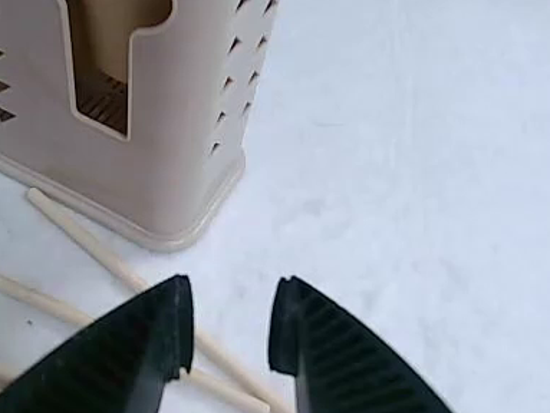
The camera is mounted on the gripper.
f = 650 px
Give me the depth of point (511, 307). The depth is 293 mm.
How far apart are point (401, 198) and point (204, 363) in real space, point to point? roughly 132 mm
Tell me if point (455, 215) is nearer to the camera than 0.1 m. No.
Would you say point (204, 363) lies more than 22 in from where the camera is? No.
